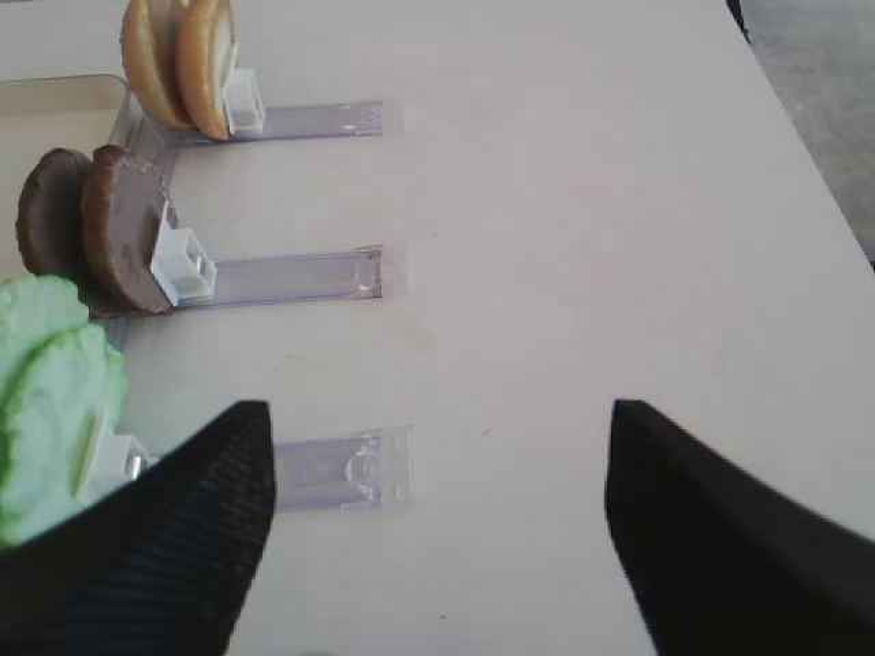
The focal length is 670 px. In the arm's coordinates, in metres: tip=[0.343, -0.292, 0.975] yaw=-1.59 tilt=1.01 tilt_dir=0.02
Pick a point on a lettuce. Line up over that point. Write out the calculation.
Lettuce: at (48, 397)
Spot straight below the gripper: (464, 647)
Gap right in the picture ~ -0.158 m
Gap up in the picture ~ 0.075 m
Picture right, in the arm's axes = (cos(yaw), sin(yaw)) = (cos(-1.59), sin(-1.59)) = (-0.019, -1.000)
Picture up, in the arm's axes = (-sin(yaw), cos(yaw)) = (1.000, -0.019)
Move = gap right * picture right + gap up * picture up = -0.158 * (-0.019, -1.000) + 0.075 * (1.000, -0.019) = (0.078, 0.157) m
Goal = tip + move = (0.343, -0.292) + (0.078, 0.157) = (0.421, -0.135) m
Distance to move = sqrt(0.078**2 + 0.157**2) = 0.175 m
Lined up already (within 0.02 m)? 0.175 >= 0.02, so no
